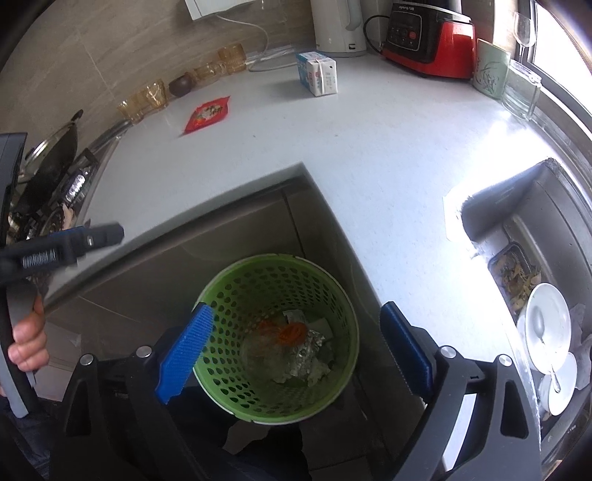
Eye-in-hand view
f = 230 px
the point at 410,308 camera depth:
148 mm
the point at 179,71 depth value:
488 mm
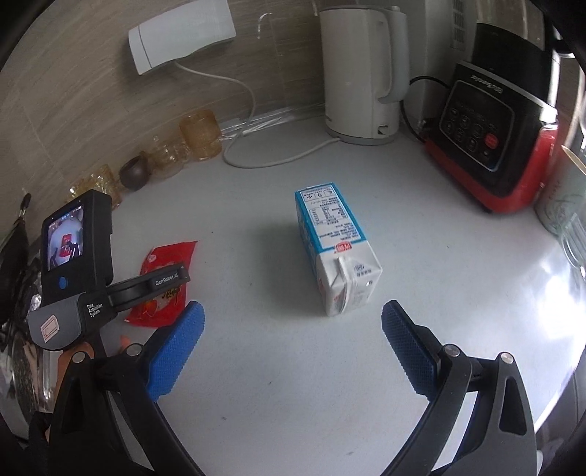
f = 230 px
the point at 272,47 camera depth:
328 mm
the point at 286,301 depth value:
215 mm
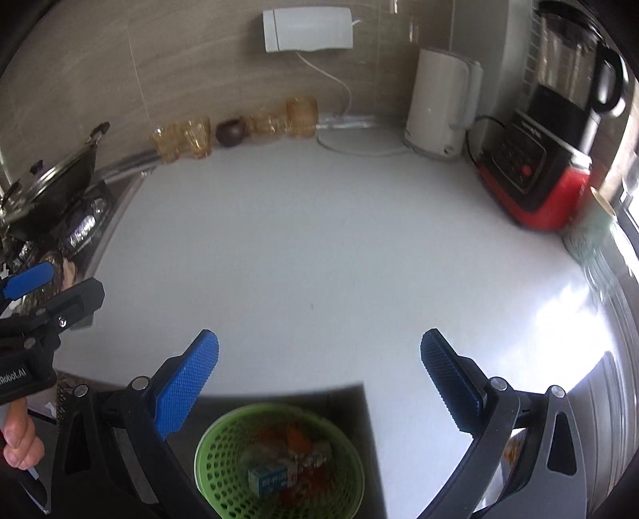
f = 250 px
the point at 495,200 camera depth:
390 mm
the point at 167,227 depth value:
360 mm
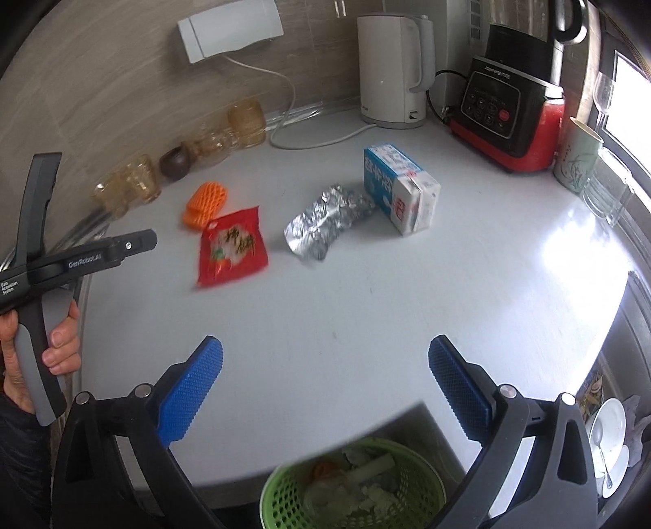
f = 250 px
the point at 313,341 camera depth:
222 mm
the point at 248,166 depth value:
423 mm
